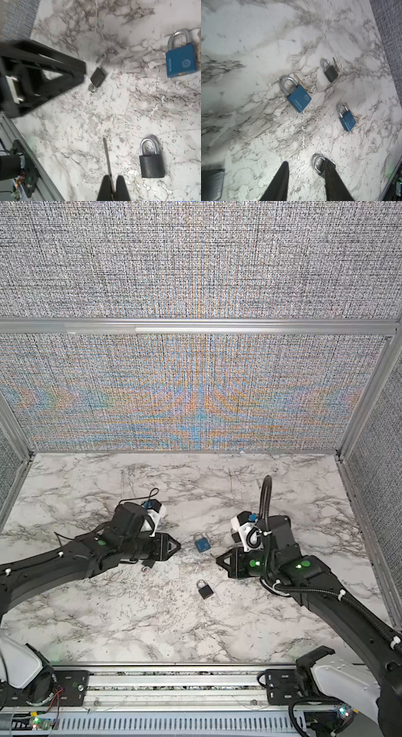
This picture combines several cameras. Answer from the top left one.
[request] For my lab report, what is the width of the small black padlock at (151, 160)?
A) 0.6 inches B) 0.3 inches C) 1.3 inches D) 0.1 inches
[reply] C
